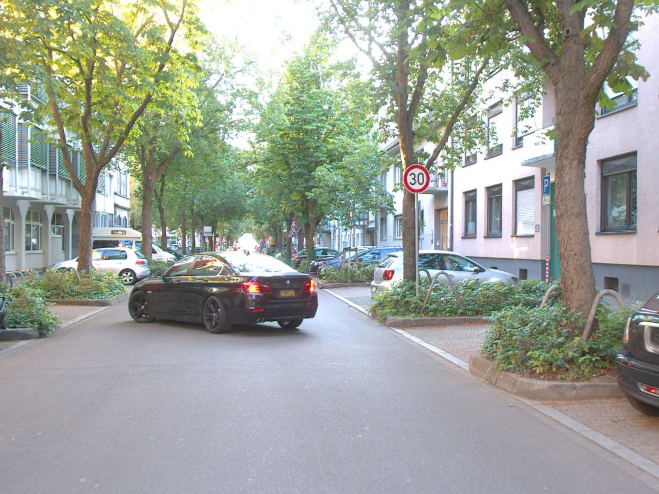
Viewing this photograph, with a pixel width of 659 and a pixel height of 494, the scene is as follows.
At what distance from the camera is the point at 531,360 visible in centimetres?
845

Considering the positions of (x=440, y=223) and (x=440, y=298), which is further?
(x=440, y=223)

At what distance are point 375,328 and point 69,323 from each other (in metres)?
6.39

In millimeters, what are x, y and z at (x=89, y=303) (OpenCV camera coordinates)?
(-6424, 1428, 20123)

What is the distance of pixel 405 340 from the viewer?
12.7m

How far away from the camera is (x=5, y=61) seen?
1361 cm

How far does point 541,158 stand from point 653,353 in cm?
1689

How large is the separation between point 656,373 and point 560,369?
6.09 ft

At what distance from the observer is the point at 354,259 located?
32295mm

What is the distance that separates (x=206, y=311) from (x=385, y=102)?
6531 millimetres

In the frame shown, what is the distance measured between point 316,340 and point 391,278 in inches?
244

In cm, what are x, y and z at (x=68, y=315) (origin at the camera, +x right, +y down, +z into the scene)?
(-596, 151, 1724)

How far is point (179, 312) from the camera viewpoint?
47.9ft

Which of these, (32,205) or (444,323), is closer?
(444,323)

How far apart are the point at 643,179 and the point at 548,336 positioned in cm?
1143

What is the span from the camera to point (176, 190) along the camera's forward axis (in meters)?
46.1

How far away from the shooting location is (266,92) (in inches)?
1319

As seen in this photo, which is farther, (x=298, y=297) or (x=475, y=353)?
(x=298, y=297)

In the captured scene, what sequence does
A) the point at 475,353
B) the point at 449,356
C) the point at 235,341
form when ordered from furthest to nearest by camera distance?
the point at 235,341 > the point at 449,356 > the point at 475,353

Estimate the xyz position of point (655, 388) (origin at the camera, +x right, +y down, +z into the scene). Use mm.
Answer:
(2786, 1151, 6325)

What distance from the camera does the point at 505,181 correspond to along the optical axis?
1096 inches

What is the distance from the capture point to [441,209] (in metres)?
38.7

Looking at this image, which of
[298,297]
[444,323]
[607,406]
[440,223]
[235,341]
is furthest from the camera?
[440,223]
